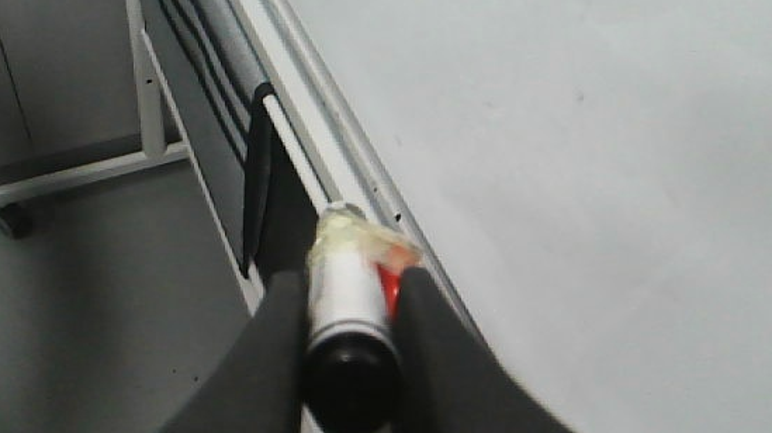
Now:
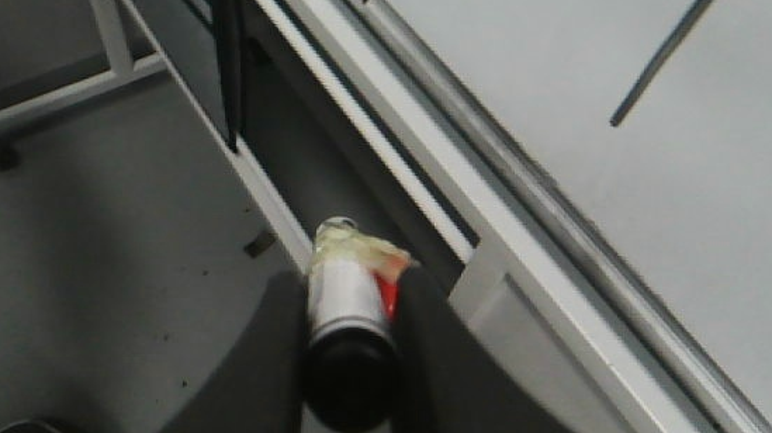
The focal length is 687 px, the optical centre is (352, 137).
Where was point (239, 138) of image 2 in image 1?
[252, 265]
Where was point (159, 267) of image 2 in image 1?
[150, 365]
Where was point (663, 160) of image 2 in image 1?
out of view
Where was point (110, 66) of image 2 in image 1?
[142, 148]
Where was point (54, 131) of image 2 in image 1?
[75, 203]
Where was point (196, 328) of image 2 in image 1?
out of view
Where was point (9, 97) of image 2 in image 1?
[39, 165]
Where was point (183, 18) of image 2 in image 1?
[219, 143]
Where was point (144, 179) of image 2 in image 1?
[153, 267]
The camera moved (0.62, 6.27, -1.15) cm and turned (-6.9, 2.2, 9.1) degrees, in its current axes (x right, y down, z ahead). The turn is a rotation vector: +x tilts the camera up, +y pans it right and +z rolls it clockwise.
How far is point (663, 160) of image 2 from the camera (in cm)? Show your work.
In image 1: out of view, so can't triangulate
Estimated depth ≈ 22.3 cm
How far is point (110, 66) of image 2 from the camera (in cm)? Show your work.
In image 1: (142, 148)
Lens distortion: small
Corrected for the turn = (142, 148) rotated by (6.9, -2.2, -9.1) degrees = (110, 101)
Parallax in y = 101 - 66 = 35 px
Pixels from centre = 101 - 137 = -36 px
Depth = (focal length · move down - pixels from centre · move ahead) / parallax = (687 · 6.27 - (-36) · (-1.15)) / 35 = (4307.49 - 41.4) / 35 = 4266.09 / 35 = 121.9 cm
